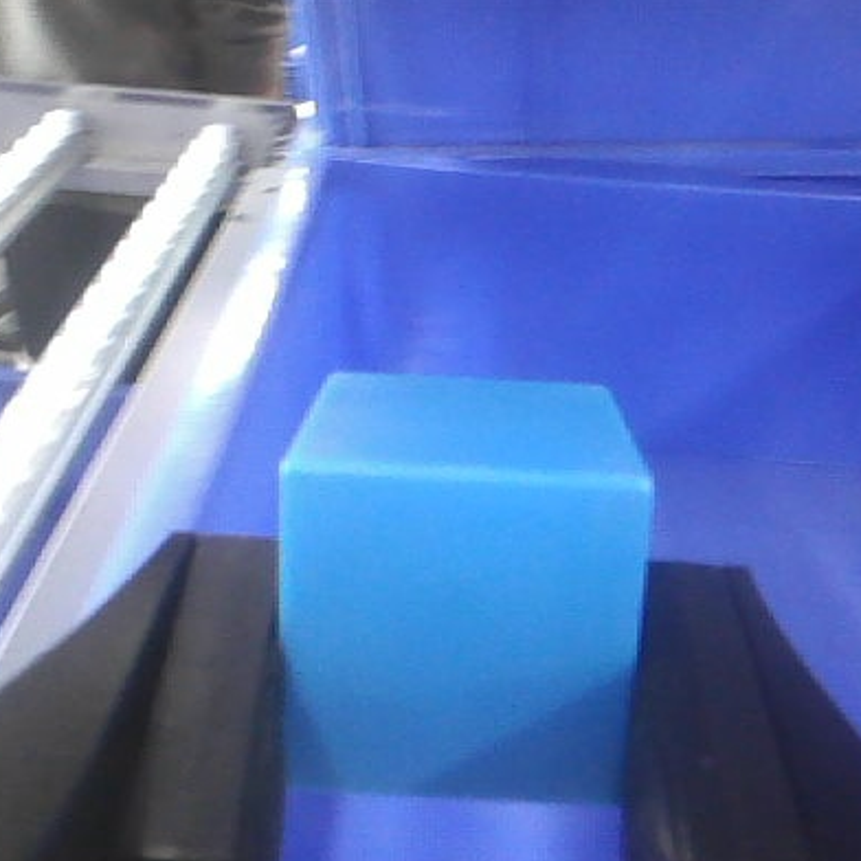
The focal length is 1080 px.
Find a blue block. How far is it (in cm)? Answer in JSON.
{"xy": [466, 526], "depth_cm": 9.9}
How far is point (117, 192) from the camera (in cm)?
108.6
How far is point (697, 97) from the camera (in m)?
0.563
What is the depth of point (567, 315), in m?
0.594
